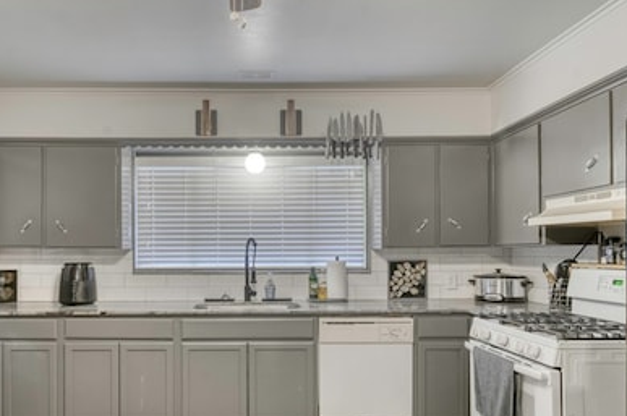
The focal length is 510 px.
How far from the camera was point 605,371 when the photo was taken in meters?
2.23

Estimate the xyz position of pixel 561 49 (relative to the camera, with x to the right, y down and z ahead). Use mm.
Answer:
(1433, -912, 3165)

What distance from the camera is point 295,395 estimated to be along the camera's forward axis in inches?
130

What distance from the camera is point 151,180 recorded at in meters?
4.03

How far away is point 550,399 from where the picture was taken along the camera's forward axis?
87.1 inches

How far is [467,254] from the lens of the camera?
4138 mm

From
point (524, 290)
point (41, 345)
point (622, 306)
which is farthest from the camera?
point (524, 290)

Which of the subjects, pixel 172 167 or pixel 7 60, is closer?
pixel 7 60

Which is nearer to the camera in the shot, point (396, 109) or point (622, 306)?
point (622, 306)

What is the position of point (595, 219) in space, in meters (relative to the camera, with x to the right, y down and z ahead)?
(1.33, 0.06, 2.52)

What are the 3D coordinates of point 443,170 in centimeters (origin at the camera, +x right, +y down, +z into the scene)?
(96, -27, 395)

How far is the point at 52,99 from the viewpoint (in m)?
3.83

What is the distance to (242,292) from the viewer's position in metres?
3.99

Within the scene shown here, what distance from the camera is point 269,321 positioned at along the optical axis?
131 inches

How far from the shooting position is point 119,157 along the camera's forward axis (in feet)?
12.4

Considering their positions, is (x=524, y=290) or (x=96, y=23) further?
(x=524, y=290)

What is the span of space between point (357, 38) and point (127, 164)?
2.02m

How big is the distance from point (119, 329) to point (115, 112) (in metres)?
1.66

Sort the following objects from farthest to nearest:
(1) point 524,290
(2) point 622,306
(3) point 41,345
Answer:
1. (1) point 524,290
2. (3) point 41,345
3. (2) point 622,306

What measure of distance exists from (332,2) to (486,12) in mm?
817

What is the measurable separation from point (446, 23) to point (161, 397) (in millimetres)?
2847

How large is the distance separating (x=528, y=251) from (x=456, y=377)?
45.4 inches

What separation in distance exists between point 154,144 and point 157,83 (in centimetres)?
45
